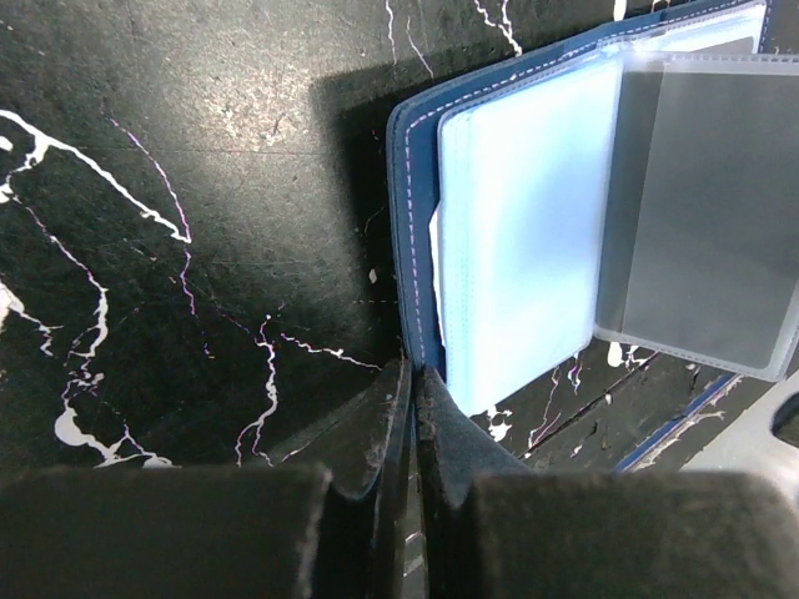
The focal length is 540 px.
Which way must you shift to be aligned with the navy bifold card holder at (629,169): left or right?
right
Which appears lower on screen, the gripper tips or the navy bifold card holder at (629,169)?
the gripper tips
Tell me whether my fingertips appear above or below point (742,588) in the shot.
above
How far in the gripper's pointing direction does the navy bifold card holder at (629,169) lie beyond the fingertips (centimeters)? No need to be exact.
5 cm
